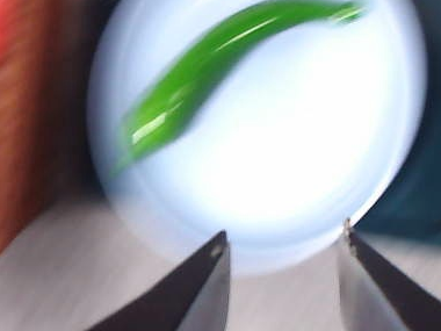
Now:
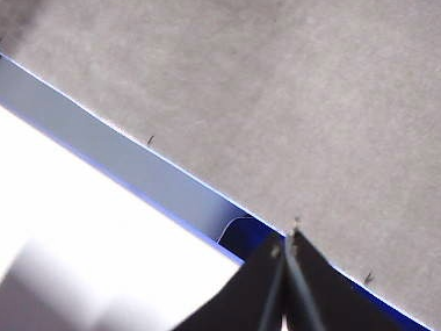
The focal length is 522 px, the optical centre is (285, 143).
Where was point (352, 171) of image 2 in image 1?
out of view
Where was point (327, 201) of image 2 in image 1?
out of view
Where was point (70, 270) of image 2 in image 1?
out of view
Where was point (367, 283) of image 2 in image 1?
out of view
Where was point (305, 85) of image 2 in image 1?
out of view
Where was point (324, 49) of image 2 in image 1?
out of view
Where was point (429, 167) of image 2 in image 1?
out of view
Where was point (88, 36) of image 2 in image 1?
out of view
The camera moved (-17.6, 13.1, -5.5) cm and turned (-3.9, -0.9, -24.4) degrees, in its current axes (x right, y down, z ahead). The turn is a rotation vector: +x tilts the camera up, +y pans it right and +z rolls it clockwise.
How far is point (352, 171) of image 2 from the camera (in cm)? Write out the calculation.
Same point in image 1: out of view, so can't triangulate
Estimated depth ≈ 38.6 cm
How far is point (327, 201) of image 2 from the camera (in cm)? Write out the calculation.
Same point in image 1: out of view, so can't triangulate
Estimated depth ≈ 38.9 cm
